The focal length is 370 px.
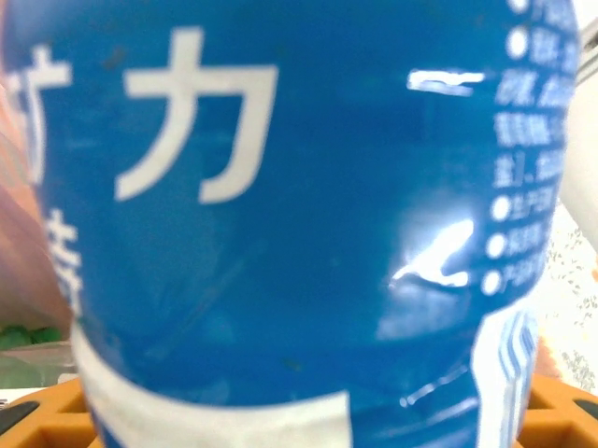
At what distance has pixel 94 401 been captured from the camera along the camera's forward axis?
6.5 centimetres

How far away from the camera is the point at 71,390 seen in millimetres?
69

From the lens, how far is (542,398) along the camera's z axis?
62mm

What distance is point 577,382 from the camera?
51.2 cm

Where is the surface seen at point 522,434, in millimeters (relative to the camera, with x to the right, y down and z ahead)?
(37, 34, 58)

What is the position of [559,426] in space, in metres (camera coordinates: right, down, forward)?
(0.040, 0.031, 0.055)

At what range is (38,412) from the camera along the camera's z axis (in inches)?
2.42

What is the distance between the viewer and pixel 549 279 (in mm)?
581

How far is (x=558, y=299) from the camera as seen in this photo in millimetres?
570

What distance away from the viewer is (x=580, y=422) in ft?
0.183

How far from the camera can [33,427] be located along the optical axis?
0.188 feet
